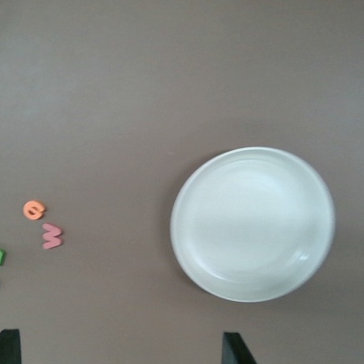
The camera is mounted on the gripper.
left-right and up-down from the gripper axis to the beige plate located at (x=252, y=224) (centimeters; use signs: + is right and down)	+15.1, -1.4
forward TCP travel left to the beige plate located at (x=252, y=224) (centimeters)	28.5
